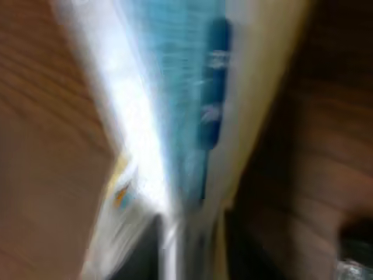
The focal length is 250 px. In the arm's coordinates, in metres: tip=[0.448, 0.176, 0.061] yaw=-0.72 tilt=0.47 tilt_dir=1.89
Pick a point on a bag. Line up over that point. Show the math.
Bag: at (173, 117)
Spot straight below the gripper: (217, 192)
Gap right in the picture ~ -0.022 m
Gap up in the picture ~ 0.039 m
Picture right, in the arm's axes = (cos(yaw), sin(yaw)) = (cos(-0.72), sin(-0.72)) = (0.752, -0.659)
Picture up, in the arm's axes = (-sin(yaw), cos(yaw)) = (0.659, 0.752)
Move = gap right * picture right + gap up * picture up = -0.022 * (0.752, -0.659) + 0.039 * (0.659, 0.752) = (0.009, 0.044) m
Goal = tip + move = (0.448, 0.176) + (0.009, 0.044) = (0.457, 0.220) m
Length of the move = sqrt(0.009**2 + 0.044**2) = 0.045 m
Lined up to begin with (within 0.02 m)? 0.045 >= 0.02, so no
